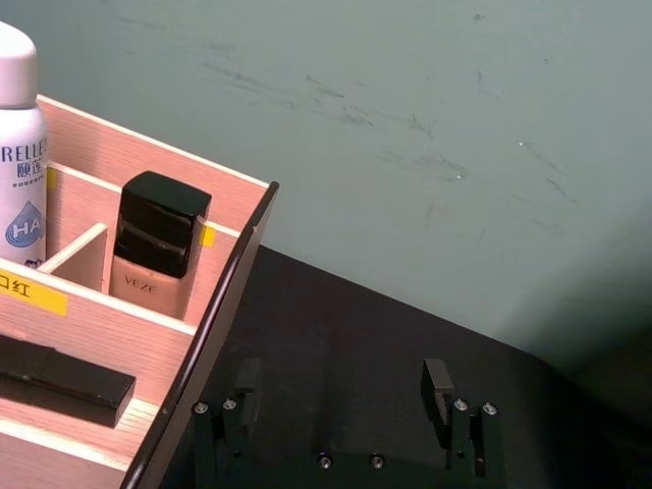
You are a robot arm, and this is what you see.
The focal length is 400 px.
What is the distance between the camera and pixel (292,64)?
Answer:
37.6 cm
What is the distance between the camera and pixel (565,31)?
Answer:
33.3 cm
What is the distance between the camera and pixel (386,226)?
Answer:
44.4 cm
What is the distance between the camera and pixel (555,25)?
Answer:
33.2 cm
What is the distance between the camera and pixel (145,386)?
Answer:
20.3 cm
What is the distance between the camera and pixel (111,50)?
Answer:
39.2 cm
